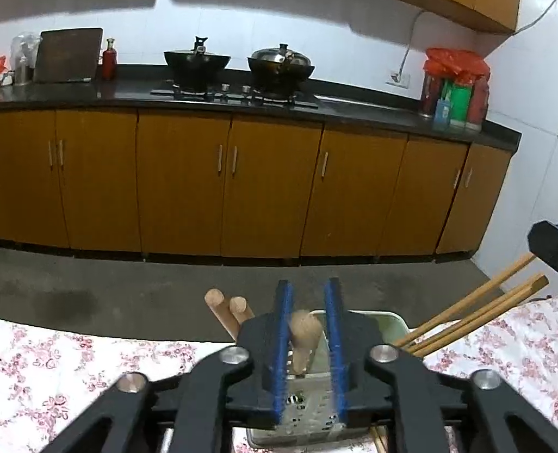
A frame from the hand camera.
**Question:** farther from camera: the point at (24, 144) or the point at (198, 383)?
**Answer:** the point at (24, 144)

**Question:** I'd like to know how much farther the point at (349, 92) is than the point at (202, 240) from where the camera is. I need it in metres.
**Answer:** 0.30 m

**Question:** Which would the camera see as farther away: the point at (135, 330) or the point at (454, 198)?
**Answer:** the point at (454, 198)

